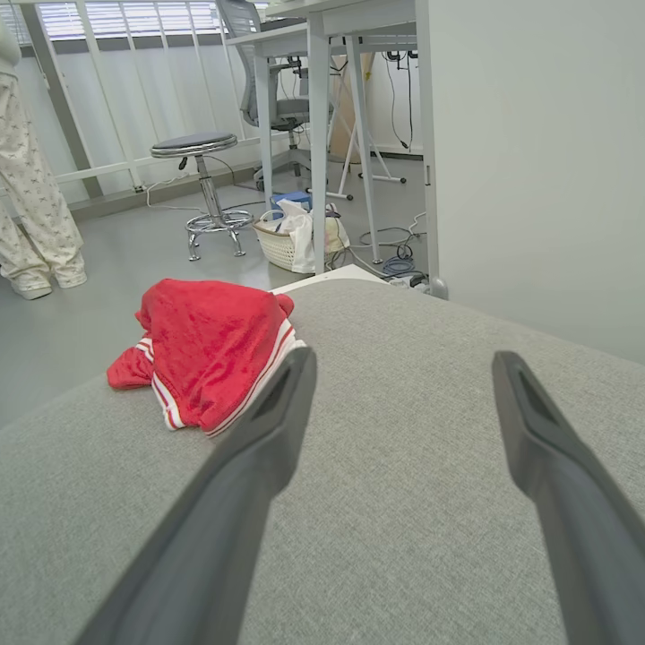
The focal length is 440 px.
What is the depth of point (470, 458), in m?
0.304
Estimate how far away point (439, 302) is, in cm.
55.5
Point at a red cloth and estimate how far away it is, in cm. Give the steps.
Pixel: (214, 346)
Opposite edges: (162, 407), (246, 287)
Size in pixels = √((246 − 162)² + (407 − 287)²) = 146 px
Physical size ≈ 12.5 cm
Distance = focal length × physical size ÷ size in pixels = 440 × 12.5 ÷ 146 = 37.7 cm
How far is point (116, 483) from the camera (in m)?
0.330
